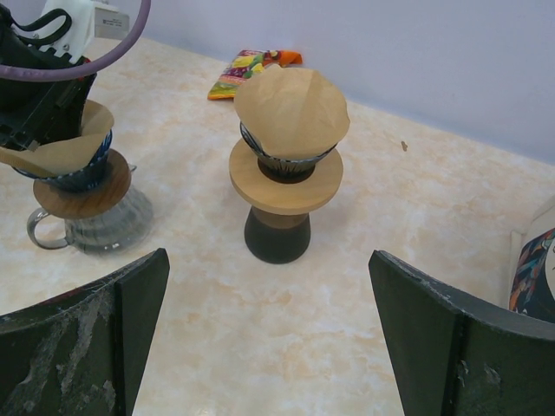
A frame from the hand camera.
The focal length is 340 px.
Operator: Please report the distance between the lens and the surface at <382, 100>.
[A] 658 millimetres [B] 1062 millimetres [C] 2764 millimetres [D] 1713 millimetres
Robot: [A] 658 millimetres
Operator: Please report the distance between the lens and the surface at <535, 139>.
[A] 595 millimetres [B] 295 millimetres [C] 2411 millimetres [D] 1197 millimetres
Robot: [A] 595 millimetres
Operator: Please report the distance between the lens and the surface at <250, 316>.
[A] 204 millimetres [B] 801 millimetres [C] 103 millimetres [D] 405 millimetres
Robot: [D] 405 millimetres
Operator: Please report the distance between the lens and the surface at <227, 242>.
[A] 3485 millimetres [B] 462 millimetres [C] 906 millimetres [D] 1777 millimetres
Robot: [B] 462 millimetres
Operator: Please report the distance between the lens and the surface at <224, 29>.
[A] 146 millimetres [B] 317 millimetres [C] 685 millimetres
Robot: [C] 685 millimetres
Operator: Please report the distance between the lens and the surface at <20, 384>.
[A] 115 millimetres [B] 33 millimetres [C] 62 millimetres [D] 214 millimetres
Robot: [C] 62 millimetres
Operator: Where along the depth axis is the surface at <527, 394>, counting from the camera?
[A] 60 millimetres [B] 41 millimetres [C] 90 millimetres
Robot: [A] 60 millimetres
